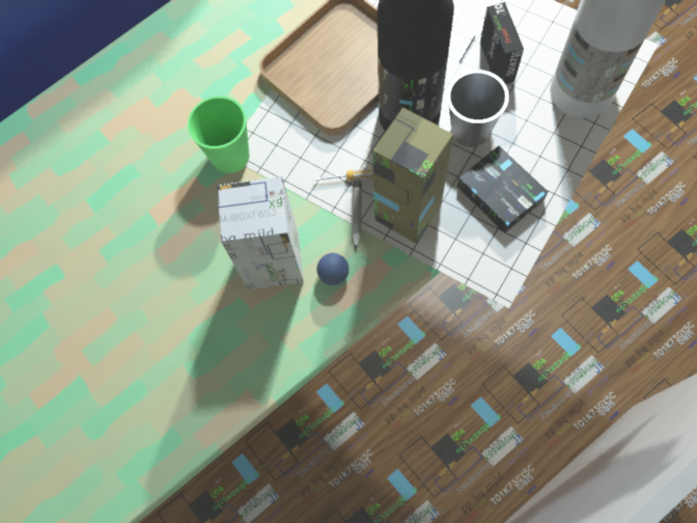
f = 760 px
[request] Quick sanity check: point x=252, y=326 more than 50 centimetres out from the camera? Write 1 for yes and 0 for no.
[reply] 1
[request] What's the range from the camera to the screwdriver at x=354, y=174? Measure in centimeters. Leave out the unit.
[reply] 104.8
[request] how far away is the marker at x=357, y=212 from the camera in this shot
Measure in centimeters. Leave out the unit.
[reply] 103.2
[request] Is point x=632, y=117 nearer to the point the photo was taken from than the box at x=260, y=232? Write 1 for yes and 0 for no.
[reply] 0
